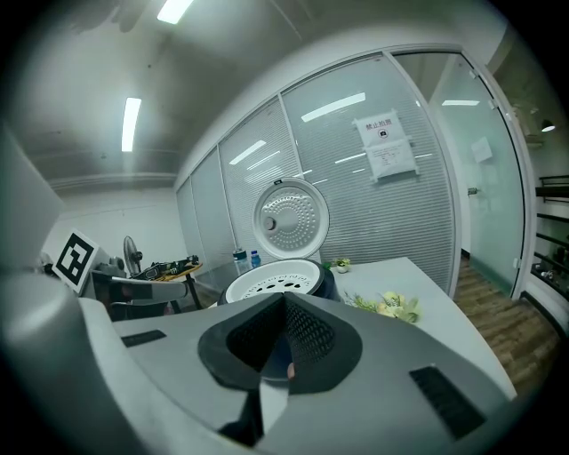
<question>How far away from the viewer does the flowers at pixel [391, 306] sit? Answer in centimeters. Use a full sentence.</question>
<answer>The distance between the lens and the flowers at pixel [391, 306] is 26.7 centimetres.</answer>
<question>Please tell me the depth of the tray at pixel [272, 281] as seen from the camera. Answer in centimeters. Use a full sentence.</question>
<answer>The tray at pixel [272, 281] is at a depth of 36.9 centimetres.</answer>
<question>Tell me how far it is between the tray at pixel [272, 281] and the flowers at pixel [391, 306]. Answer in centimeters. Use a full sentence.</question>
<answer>The estimated distance from the flowers at pixel [391, 306] to the tray at pixel [272, 281] is 33.9 centimetres.</answer>
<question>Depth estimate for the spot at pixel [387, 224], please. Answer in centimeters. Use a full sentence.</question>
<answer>Along the camera's viewing axis, the spot at pixel [387, 224] is 81.2 centimetres out.</answer>
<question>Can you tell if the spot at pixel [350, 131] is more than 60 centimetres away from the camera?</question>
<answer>yes</answer>
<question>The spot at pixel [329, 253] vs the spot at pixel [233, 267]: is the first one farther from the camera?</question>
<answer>no</answer>
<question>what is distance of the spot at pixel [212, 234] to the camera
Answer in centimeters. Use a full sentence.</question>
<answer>The camera is separated from the spot at pixel [212, 234] by 200.2 centimetres.</answer>
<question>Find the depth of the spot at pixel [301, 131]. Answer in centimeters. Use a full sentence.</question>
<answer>In this image, the depth of the spot at pixel [301, 131] is roughly 101.6 centimetres.</answer>
